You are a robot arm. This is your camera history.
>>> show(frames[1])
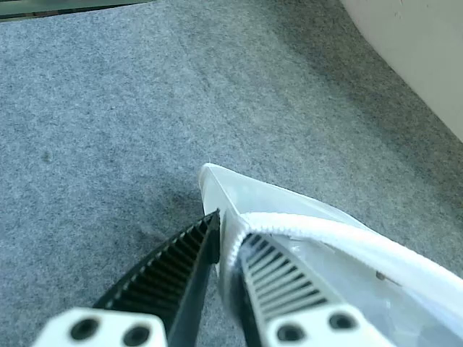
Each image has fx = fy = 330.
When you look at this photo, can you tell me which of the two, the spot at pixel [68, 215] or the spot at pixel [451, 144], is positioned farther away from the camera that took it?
The spot at pixel [451, 144]

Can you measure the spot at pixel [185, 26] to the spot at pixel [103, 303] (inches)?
16.3 inches

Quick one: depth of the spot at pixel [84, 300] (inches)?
9.8 inches

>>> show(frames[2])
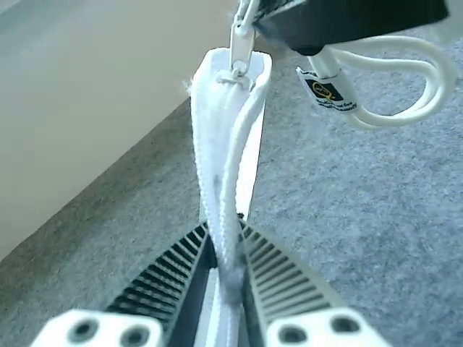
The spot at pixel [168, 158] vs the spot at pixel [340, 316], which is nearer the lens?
The spot at pixel [340, 316]

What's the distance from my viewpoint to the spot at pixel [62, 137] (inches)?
19.1 inches

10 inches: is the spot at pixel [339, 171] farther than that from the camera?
Yep

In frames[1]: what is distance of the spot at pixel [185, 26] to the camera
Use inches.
16.9 inches

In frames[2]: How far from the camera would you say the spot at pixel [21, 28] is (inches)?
16.0 inches

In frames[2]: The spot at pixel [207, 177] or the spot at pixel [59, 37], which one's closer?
The spot at pixel [207, 177]

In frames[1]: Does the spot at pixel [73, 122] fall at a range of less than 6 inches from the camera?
Nope

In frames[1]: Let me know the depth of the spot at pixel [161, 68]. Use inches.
15.1 inches

